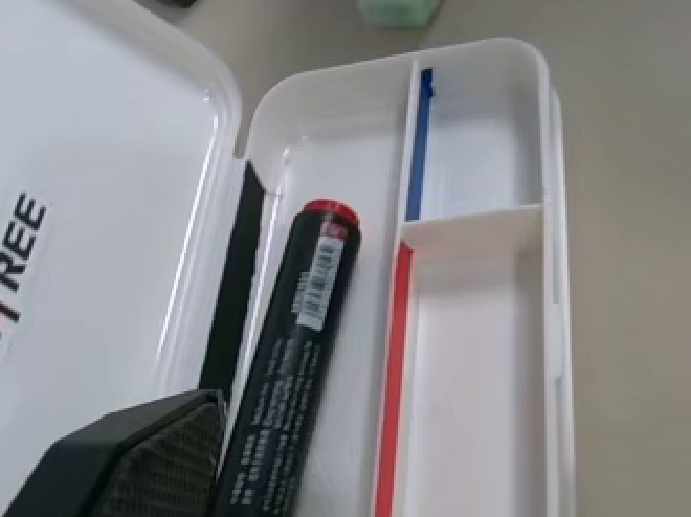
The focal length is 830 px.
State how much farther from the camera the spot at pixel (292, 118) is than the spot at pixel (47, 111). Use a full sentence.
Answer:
The depth of the spot at pixel (292, 118) minus the depth of the spot at pixel (47, 111) comes out to 3.9 centimetres.
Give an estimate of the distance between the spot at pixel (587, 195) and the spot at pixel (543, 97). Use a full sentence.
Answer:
The distance separating the spot at pixel (587, 195) and the spot at pixel (543, 97) is roughly 2.6 centimetres.
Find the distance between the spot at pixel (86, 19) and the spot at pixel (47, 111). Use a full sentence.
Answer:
A string stretched from the spot at pixel (86, 19) to the spot at pixel (47, 111) would measure 2.8 centimetres.
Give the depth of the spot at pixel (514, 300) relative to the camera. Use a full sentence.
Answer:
Along the camera's viewing axis, the spot at pixel (514, 300) is 18.0 centimetres out.
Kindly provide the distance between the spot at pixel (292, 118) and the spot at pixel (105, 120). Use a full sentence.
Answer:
As the crow flies, the spot at pixel (292, 118) to the spot at pixel (105, 120) is 5.0 centimetres.
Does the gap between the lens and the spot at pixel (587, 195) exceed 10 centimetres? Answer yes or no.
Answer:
Yes.
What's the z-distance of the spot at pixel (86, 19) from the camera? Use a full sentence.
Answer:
The camera sees the spot at pixel (86, 19) at a depth of 20.3 centimetres.
